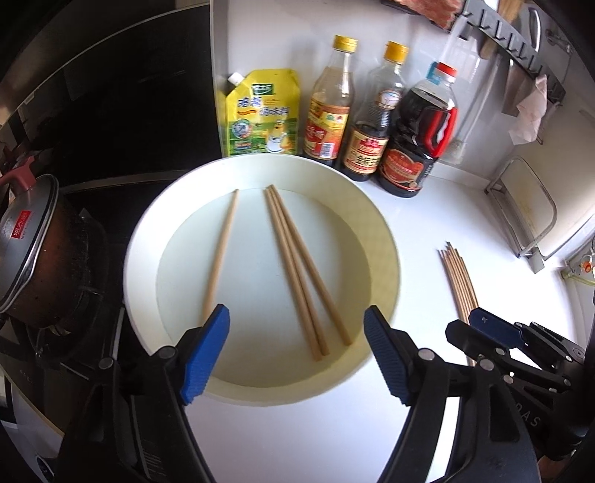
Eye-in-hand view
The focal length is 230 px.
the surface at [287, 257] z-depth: 26.4 cm
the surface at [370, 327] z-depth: 10.4 cm
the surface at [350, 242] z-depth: 29.1 cm
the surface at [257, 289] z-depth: 24.5 cm
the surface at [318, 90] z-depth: 27.5 cm
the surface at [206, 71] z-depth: 21.7 cm
